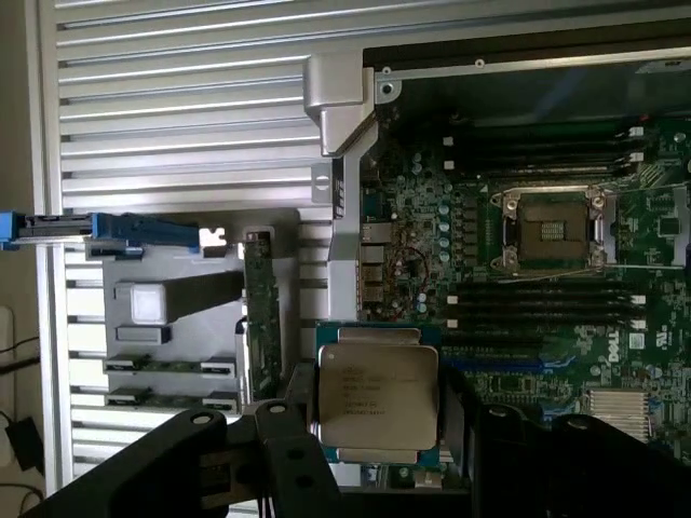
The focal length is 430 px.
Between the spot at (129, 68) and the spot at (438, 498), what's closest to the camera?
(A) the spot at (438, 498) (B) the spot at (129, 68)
(A)

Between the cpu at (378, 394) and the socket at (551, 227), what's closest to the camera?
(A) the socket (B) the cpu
(B)

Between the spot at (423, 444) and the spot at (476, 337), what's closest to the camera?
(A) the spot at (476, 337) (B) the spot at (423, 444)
(B)

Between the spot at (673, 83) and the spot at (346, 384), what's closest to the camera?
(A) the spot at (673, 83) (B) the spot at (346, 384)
(B)

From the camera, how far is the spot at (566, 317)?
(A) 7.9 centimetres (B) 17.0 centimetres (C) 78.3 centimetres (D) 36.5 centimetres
(D)

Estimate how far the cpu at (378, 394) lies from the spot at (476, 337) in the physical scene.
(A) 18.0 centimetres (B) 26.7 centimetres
(B)

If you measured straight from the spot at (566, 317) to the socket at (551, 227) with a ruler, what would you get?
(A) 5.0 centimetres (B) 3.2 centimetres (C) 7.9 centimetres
(C)

